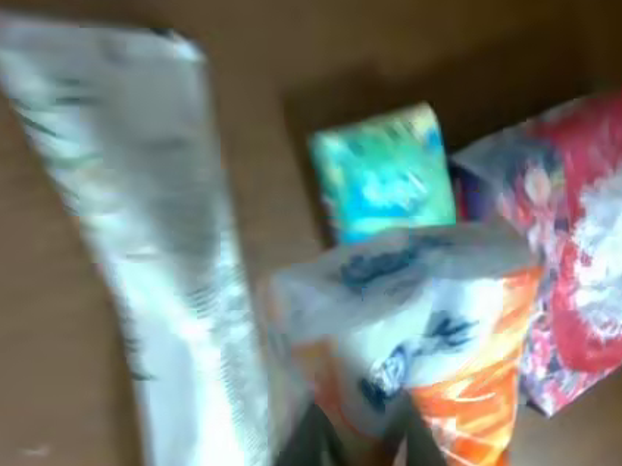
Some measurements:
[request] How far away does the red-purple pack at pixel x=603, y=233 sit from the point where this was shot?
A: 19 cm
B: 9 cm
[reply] A
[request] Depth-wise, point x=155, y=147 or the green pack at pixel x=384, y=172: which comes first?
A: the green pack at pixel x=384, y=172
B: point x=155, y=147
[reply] B
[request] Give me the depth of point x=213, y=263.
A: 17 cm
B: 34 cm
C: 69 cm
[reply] A
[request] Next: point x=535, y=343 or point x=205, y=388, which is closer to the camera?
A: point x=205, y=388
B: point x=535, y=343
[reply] A
